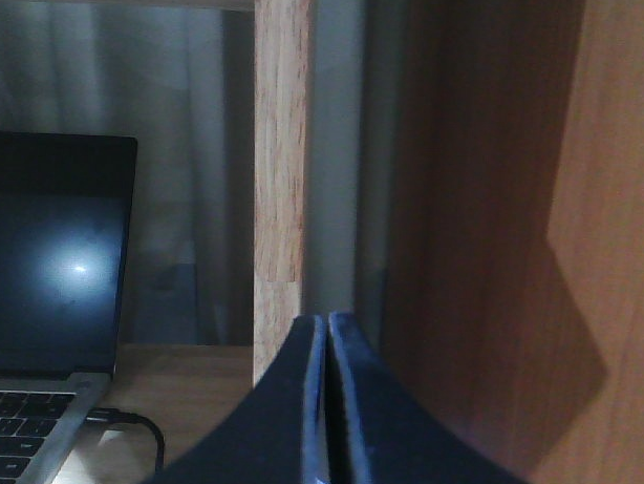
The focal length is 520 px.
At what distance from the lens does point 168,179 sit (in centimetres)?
60.8

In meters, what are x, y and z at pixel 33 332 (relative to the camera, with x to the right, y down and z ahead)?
(-0.250, 0.078, 0.456)

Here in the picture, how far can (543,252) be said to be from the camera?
33.5 centimetres

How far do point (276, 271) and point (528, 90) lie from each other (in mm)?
232

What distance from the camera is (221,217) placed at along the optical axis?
0.619 metres

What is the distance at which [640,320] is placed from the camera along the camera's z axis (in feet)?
0.871

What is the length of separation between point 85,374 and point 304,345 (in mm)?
407

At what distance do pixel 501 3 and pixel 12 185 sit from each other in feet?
1.462

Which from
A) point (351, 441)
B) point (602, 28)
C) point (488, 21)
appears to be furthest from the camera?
point (488, 21)

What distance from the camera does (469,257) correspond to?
0.437 meters

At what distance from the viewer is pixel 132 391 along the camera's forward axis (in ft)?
1.467

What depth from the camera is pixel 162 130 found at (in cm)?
59.4

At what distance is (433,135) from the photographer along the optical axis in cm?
52.8

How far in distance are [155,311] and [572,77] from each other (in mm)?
529

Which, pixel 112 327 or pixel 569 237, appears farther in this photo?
pixel 112 327

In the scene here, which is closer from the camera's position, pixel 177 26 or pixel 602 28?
pixel 602 28

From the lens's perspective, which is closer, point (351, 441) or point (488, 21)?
point (351, 441)

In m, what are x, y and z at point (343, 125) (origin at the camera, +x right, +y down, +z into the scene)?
(0.025, -0.136, 0.601)

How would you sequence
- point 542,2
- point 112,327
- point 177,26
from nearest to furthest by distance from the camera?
point 542,2, point 112,327, point 177,26

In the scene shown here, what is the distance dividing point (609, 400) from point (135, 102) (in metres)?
0.531

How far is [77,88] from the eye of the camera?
1.895ft

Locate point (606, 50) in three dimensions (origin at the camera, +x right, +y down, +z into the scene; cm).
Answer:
(15.3, -10.3, 27.7)

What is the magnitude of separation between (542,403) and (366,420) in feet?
1.000
